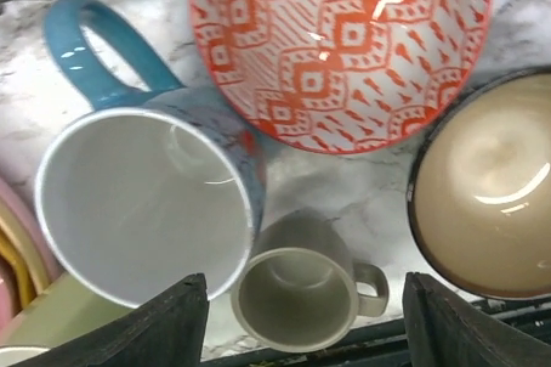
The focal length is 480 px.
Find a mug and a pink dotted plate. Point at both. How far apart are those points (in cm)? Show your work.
Mug: at (151, 184), depth ≈ 22.7 cm
Pink dotted plate: at (340, 38), depth ≈ 23.3 cm
Gap across the image ≈ 11.6 cm
Depth gap = 23.3 - 22.7 = 0.6 cm
Total distance = √(gap across the image² + depth gap²) = √(11.6² + 0.6²) = 11.6 cm
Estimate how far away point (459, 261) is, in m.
0.236
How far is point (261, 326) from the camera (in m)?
0.265
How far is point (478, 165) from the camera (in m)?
0.265
